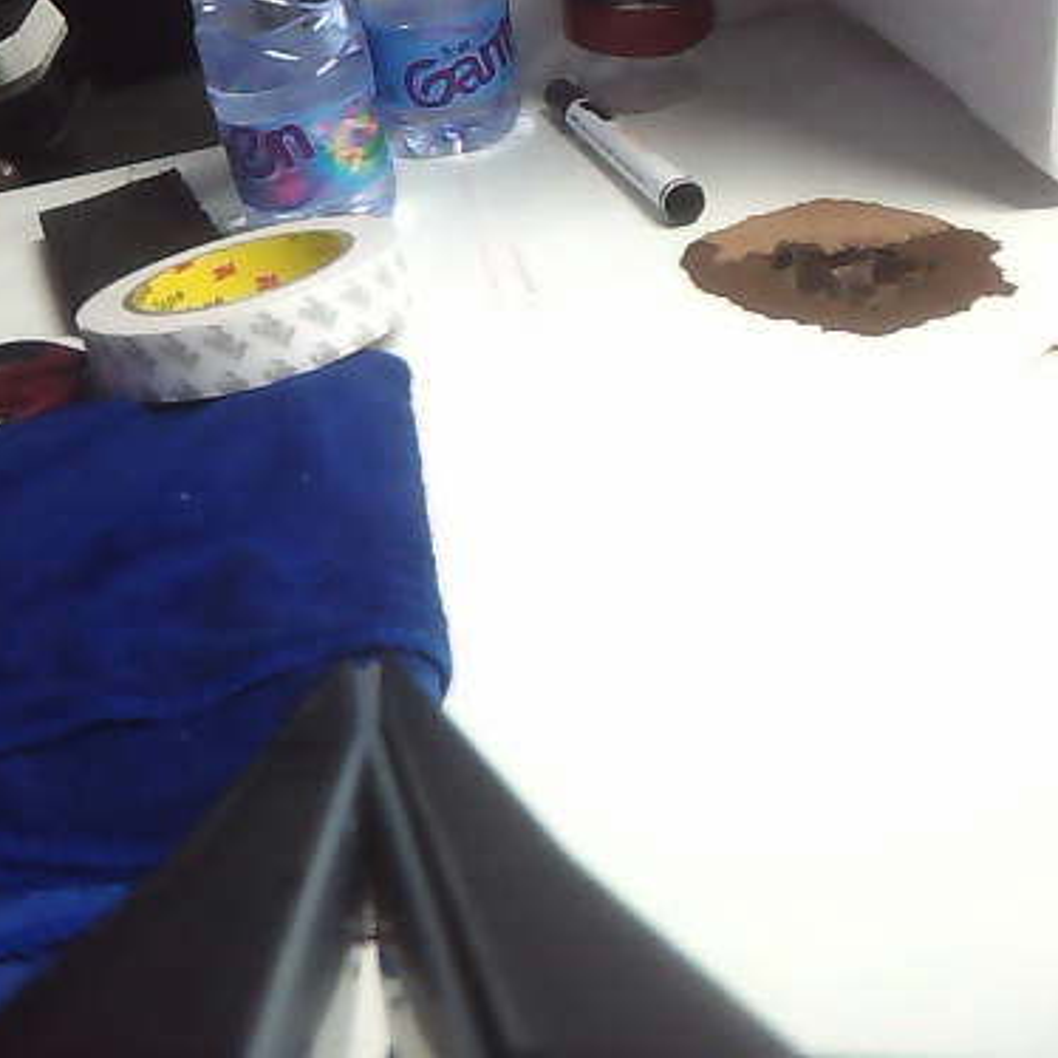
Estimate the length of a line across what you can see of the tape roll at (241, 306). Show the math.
True span ≈ 11.3 cm
Edge pixels: (92, 362), (404, 258)
Apparent span = √((404 − 92)² + (362 − 258)²) = 329 px
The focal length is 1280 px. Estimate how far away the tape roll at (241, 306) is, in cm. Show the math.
Distance from the camera = focal length × true span / apparent span = 1280 × 11.3 / 329 = 44.0 cm
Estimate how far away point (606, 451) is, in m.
0.374
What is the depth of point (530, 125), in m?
0.582
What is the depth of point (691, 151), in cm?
52.7
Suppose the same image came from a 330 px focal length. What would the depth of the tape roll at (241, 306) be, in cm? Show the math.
Distance from the camera = focal length × true span / apparent span = 330 × 11.3 / 329 = 11.3 cm
